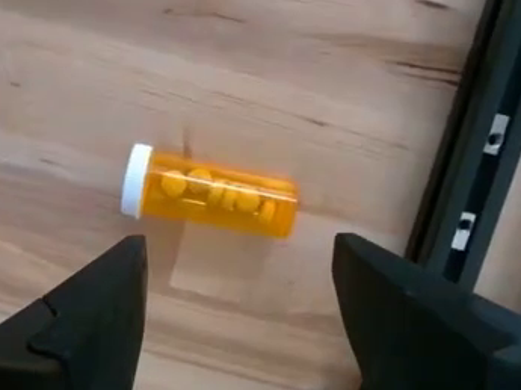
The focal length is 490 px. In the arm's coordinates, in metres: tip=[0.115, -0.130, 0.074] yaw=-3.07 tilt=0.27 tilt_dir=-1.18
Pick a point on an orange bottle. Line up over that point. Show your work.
Orange bottle: pixel (215, 194)
Going straight down, the gripper lands at: (247, 196)
Error right in the image ≈ -0.013 m
Error up in the image ≈ 0.001 m
Image right, in the arm's axes = (cos(yaw), sin(yaw)) = (cos(-3.07), sin(-3.07)) = (-0.997, -0.072)
Image up, in the arm's axes = (-sin(yaw), cos(yaw)) = (0.072, -0.997)
Move = error right × image right + error up × image up = -0.013 × (-0.997, -0.072) + 0.001 × (0.072, -0.997) = (0.013, 0.000) m
New position = tip + move = (0.115, -0.130) + (0.013, 0.000) = (0.128, -0.130) m
Distance to move = √(0.013² + 0.000²) = 0.013 m
Lined up to begin with (within 0.02 m)? 0.013 < 0.02, so yes
